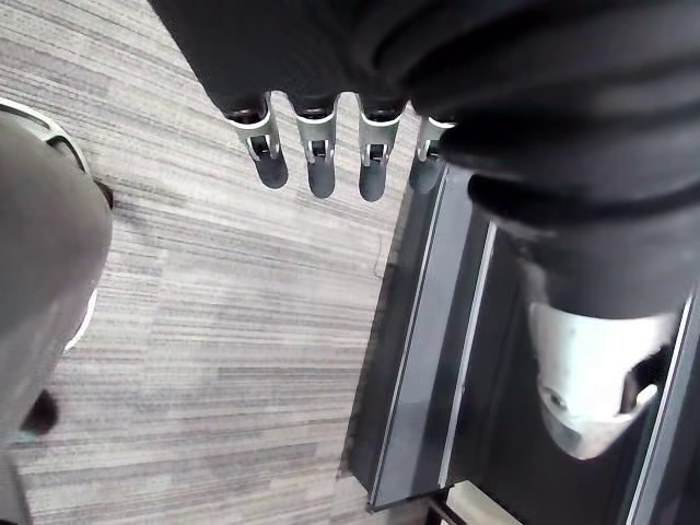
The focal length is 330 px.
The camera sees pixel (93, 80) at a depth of 47.0 cm.
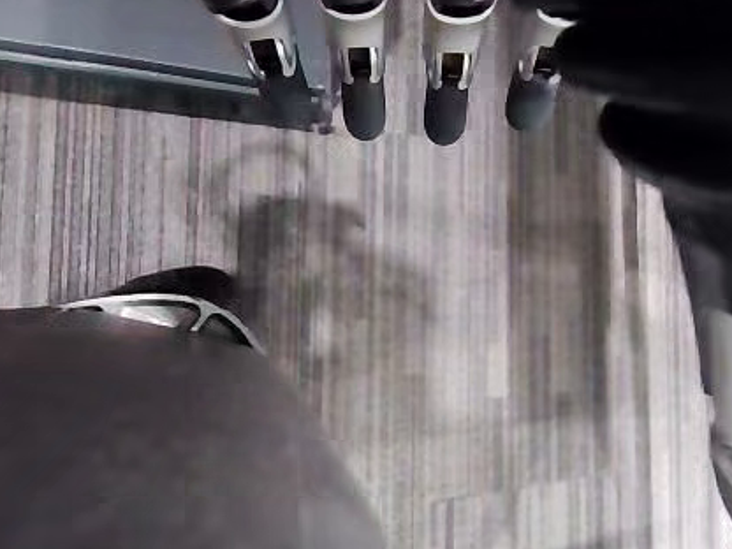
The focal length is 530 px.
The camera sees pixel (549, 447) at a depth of 69.0 cm.
